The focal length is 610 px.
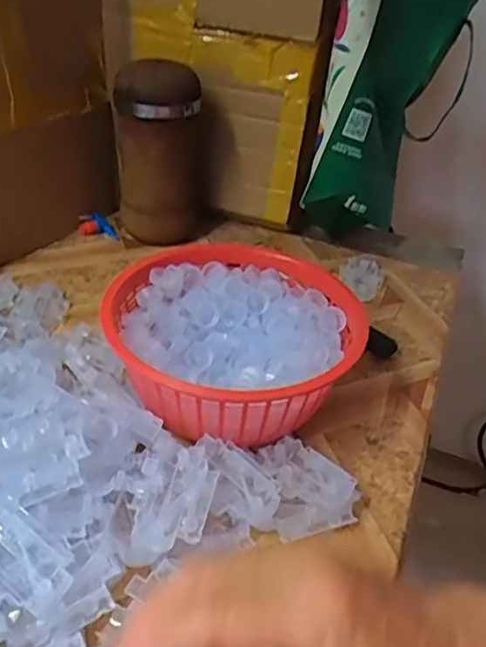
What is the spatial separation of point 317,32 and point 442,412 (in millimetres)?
1103

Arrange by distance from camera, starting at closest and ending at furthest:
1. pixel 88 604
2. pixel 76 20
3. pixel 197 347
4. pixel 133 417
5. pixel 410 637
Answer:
pixel 410 637, pixel 88 604, pixel 133 417, pixel 197 347, pixel 76 20

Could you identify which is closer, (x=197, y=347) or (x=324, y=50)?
(x=197, y=347)

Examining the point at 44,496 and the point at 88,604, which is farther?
the point at 44,496

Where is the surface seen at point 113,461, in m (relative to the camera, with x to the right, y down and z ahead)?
(-0.083, 0.088, 0.388)

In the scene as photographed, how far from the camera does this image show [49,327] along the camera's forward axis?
0.53m

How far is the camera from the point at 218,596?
231 mm

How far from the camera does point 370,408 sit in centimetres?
48.9

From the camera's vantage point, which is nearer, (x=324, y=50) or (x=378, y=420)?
(x=378, y=420)

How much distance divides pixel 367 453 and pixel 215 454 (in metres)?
0.12

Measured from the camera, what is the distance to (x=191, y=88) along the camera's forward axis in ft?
2.04

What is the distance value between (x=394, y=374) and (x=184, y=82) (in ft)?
1.15

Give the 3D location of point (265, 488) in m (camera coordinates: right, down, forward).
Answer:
(0.014, 0.103, 0.378)

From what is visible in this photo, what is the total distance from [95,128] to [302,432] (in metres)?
0.43

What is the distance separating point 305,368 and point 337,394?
0.09m

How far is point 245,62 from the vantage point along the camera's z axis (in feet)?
2.20

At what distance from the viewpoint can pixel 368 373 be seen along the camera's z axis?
1.740 feet

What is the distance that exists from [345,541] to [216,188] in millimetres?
468

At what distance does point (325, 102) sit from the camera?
64.2 centimetres

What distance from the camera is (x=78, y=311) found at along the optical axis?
22.17 inches

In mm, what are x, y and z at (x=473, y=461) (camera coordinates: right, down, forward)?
(587, 353, 1560)

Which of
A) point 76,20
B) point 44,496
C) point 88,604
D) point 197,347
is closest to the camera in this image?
point 88,604

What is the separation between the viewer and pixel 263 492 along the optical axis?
1.234ft
